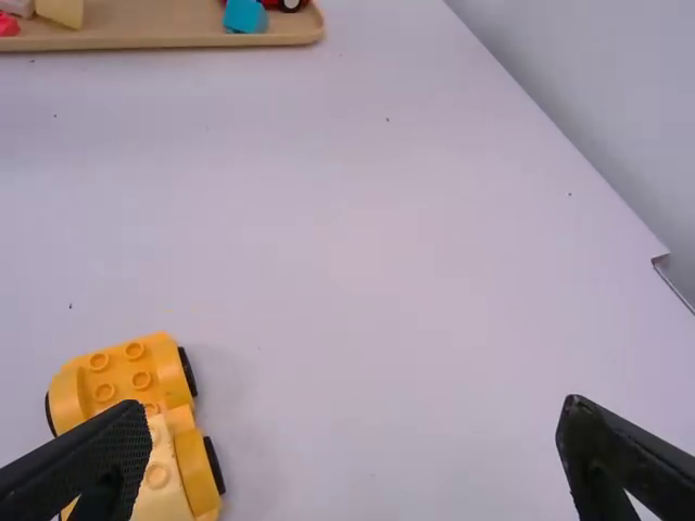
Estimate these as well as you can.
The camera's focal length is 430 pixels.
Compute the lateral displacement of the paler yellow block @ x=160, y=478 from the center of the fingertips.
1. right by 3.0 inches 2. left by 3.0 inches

2.

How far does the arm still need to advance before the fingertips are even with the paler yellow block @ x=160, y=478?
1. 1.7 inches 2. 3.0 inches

1.

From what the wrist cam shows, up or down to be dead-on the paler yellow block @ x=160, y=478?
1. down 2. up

1.

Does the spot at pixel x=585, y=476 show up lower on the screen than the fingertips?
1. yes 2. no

1.

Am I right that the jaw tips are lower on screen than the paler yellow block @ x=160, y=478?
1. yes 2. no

2.

